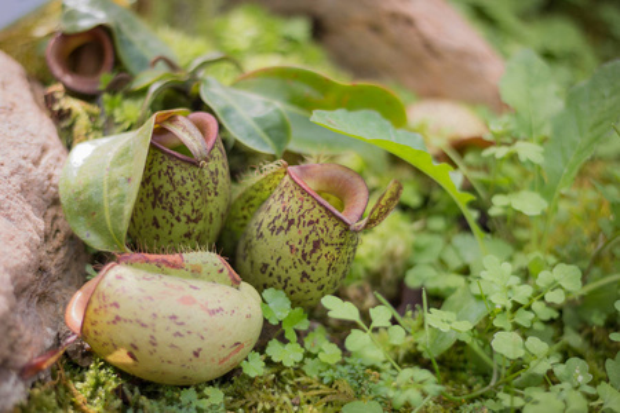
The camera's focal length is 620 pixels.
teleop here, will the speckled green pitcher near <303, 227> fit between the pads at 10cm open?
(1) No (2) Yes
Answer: 2
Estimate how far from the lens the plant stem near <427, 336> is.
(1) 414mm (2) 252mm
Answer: 2
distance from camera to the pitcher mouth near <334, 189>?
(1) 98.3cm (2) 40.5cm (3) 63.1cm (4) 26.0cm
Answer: 4
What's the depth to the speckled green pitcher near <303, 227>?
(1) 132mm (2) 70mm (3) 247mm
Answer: 3
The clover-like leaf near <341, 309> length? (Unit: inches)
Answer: 0.7in
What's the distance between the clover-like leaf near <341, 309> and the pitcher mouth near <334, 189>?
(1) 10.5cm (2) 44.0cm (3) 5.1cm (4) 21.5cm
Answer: 3
